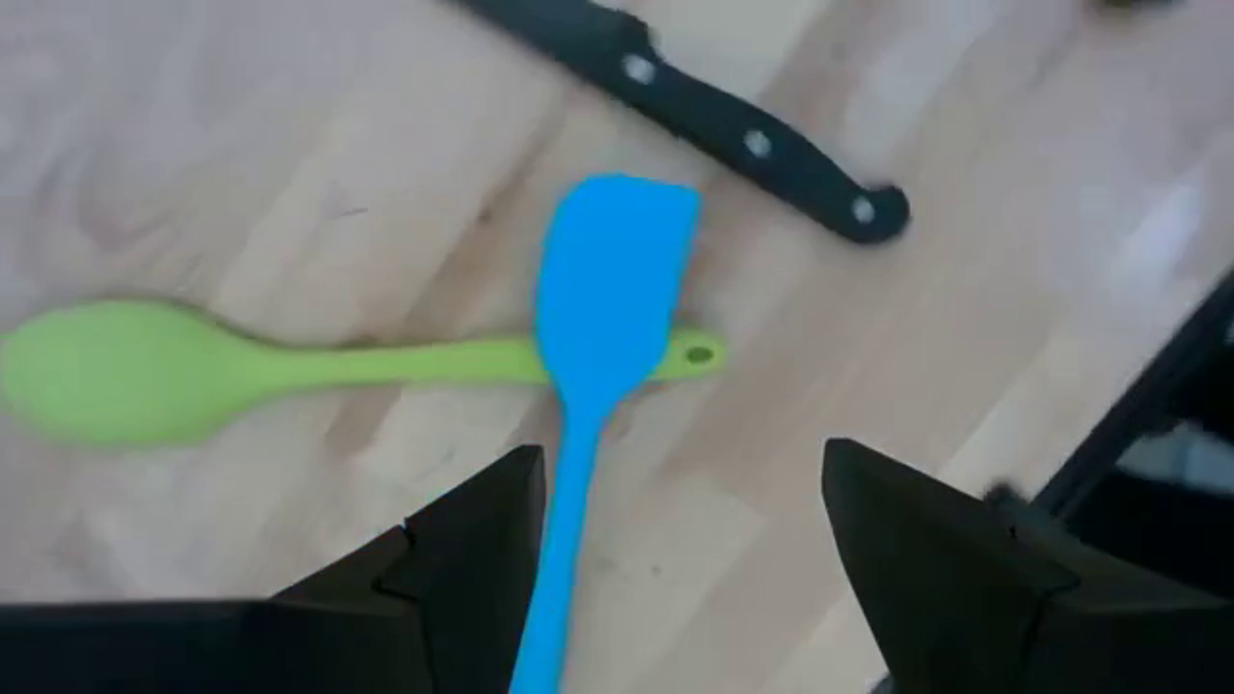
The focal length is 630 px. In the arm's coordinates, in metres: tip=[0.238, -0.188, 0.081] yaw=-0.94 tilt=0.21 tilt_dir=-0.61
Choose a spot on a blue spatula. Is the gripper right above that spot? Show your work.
Blue spatula: at (589, 386)
Where the gripper would land: (608, 349)
Offset right in the picture ≈ -0.005 m
Offset up in the picture ≈ -0.012 m
Picture right, in the arm's axes = (cos(yaw), sin(yaw)) = (cos(-0.94), sin(-0.94)) = (0.590, -0.808)
Picture up, in the arm's axes = (-sin(yaw), cos(yaw)) = (0.808, 0.590)
Move = offset right * picture right + offset up * picture up = -0.005 * (0.590, -0.808) + (-0.012) * (0.808, 0.590) = (-0.013, -0.003) m
Goal = tip + move = (0.238, -0.188) + (-0.013, -0.003) = (0.225, -0.191) m
Distance to move = sqrt((-0.013)^2 + (-0.003)^2) = 0.013 m
Lined up (within 0.02 m)? 0.013 < 0.02, so yes
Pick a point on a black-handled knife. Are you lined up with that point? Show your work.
Black-handled knife: at (695, 116)
Where the gripper would land: (608, 349)
Offset right in the picture ≈ 0.027 m
Offset up in the picture ≈ 0.064 m
Picture right, in the arm's axes = (cos(yaw), sin(yaw)) = (cos(-0.94), sin(-0.94)) = (0.590, -0.808)
Picture up, in the arm's axes = (-sin(yaw), cos(yaw)) = (0.808, 0.590)
Move = offset right * picture right + offset up * picture up = 0.027 * (0.590, -0.808) + 0.064 * (0.808, 0.590) = (0.068, 0.016) m
Goal = tip + move = (0.238, -0.188) + (0.068, 0.016) = (0.306, -0.172) m
Distance to move = sqrt(0.068^2 + 0.016^2) = 0.070 m
Lined up (within 0.02 m)? 0.070 >= 0.02, so no
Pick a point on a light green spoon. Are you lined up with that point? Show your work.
Light green spoon: at (193, 371)
Where the gripper would land: (608, 349)
Offset right in the picture ≈ -0.119 m
Offset up in the picture ≈ -0.006 m
Picture right, in the arm's axes = (cos(yaw), sin(yaw)) = (cos(-0.94), sin(-0.94)) = (0.590, -0.808)
Picture up, in the arm's axes = (-sin(yaw), cos(yaw)) = (0.808, 0.590)
Move = offset right * picture right + offset up * picture up = -0.119 * (0.590, -0.808) + (-0.006) * (0.808, 0.590) = (-0.075, 0.093) m
Goal = tip + move = (0.238, -0.188) + (-0.075, 0.093) = (0.163, -0.095) m
Distance to move = sqrt((-0.075)^2 + 0.093^2) = 0.119 m
Lined up (within 0.02 m)? 0.119 >= 0.02, so no
